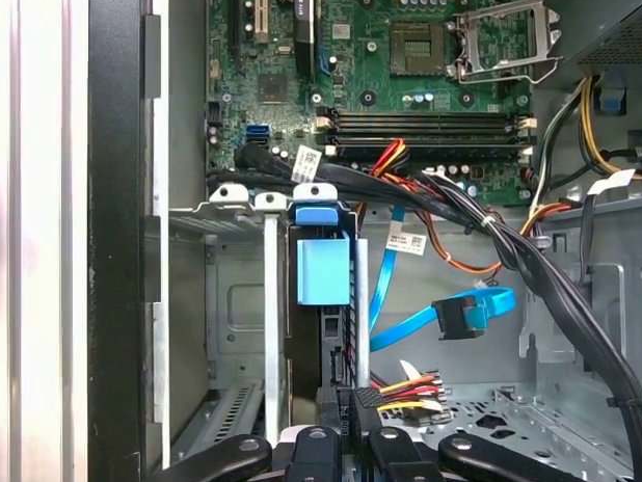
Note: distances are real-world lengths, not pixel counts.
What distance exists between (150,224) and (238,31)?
0.21 meters

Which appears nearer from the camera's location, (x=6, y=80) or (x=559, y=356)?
(x=559, y=356)

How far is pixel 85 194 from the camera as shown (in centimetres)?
14.7

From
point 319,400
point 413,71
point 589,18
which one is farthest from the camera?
point 413,71

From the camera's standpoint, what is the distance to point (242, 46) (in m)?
0.31

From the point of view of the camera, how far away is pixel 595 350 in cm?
19.8

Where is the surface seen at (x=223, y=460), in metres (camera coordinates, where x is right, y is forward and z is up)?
(-0.023, 0.096, -0.052)

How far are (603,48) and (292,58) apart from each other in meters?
0.21

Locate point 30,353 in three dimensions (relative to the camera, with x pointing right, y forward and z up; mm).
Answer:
(-226, 315, -88)

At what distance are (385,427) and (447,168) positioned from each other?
231 millimetres

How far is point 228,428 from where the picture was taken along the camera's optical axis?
222mm

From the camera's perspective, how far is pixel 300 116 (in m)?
0.31

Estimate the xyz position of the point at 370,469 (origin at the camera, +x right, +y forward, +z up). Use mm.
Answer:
(14, 111, -63)

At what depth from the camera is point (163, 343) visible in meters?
0.15

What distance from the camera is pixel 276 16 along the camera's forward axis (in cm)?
31.1

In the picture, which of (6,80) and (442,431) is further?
(6,80)

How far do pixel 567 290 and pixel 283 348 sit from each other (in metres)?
0.16

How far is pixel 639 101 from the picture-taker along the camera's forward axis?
330 millimetres

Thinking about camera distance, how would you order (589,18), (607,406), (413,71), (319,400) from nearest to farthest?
(319,400) → (607,406) → (589,18) → (413,71)

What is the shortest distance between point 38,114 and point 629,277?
1.373 feet

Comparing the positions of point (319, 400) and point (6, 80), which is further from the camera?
point (6, 80)

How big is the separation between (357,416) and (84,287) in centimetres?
10.6

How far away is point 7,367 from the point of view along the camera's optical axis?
314 millimetres
